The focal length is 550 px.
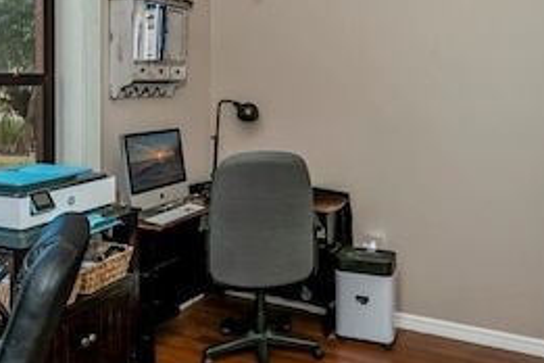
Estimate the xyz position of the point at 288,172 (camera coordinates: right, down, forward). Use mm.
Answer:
(77, -58, 2532)

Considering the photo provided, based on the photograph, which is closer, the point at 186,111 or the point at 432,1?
the point at 432,1

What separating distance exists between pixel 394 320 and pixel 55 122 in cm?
211

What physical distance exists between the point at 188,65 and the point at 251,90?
0.44 m

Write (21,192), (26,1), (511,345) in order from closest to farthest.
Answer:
(21,192)
(26,1)
(511,345)

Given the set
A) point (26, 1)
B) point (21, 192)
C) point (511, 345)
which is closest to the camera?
point (21, 192)

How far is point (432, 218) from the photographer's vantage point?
3.15m

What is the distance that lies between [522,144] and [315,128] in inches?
45.9

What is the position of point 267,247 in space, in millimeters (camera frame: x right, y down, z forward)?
(-18, 282, 2624)

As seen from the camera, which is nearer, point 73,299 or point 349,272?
point 73,299

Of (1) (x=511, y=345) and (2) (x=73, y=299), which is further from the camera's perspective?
(1) (x=511, y=345)

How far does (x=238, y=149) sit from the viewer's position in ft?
12.2

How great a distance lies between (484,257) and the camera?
3.05m

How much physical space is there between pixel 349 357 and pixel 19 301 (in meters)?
2.16

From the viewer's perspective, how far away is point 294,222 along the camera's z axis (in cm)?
263

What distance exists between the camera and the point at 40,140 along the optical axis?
2.72 meters

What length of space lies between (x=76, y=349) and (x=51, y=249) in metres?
1.20

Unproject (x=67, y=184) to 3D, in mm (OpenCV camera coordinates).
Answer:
(-806, -2, 2214)

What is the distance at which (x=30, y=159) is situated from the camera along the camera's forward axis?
8.84 feet

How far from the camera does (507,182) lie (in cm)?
293

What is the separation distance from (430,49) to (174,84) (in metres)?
1.52

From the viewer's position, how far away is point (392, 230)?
10.7 feet

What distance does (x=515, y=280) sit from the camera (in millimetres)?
2997
